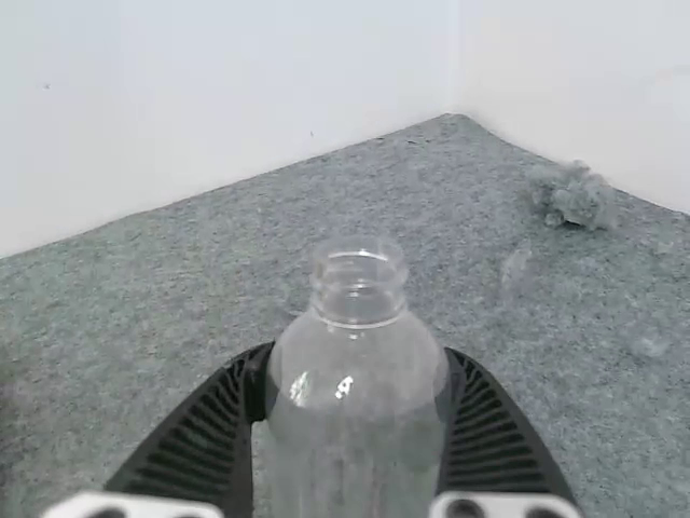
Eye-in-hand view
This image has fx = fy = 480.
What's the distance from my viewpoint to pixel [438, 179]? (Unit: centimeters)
Roughly 50.8 centimeters from the viewpoint.
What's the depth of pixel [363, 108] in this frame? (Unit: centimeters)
57.2 centimeters from the camera.
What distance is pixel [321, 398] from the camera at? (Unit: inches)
The camera is 4.1 inches from pixel [321, 398].
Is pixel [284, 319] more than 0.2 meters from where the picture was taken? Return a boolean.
True
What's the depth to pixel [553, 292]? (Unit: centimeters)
It's 35.9 centimeters away.
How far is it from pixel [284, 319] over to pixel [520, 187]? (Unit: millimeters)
approx 280 millimeters
